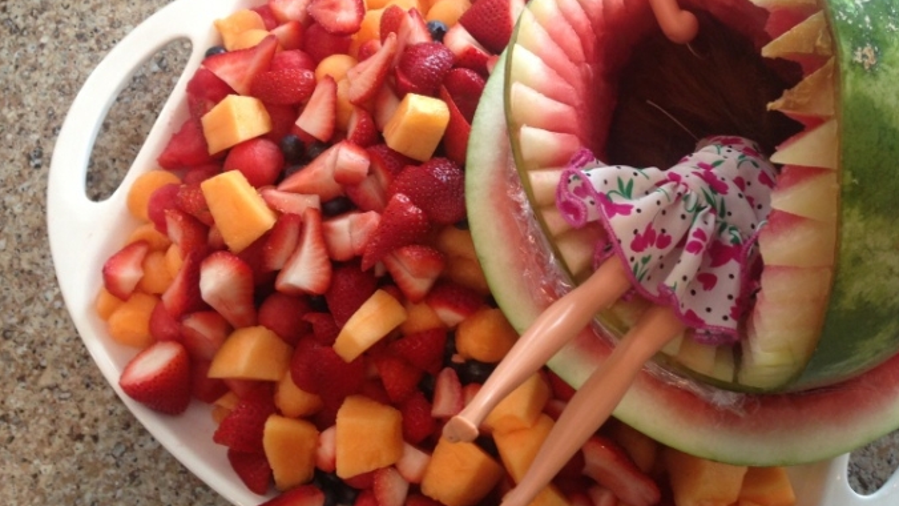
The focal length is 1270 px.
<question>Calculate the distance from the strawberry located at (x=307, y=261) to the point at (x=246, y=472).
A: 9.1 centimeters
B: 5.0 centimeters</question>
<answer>A</answer>
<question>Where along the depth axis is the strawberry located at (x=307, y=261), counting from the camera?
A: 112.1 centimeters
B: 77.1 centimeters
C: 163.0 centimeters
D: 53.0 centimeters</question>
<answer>D</answer>
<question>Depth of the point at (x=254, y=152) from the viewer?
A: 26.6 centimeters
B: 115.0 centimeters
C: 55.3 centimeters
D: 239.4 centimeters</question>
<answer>C</answer>
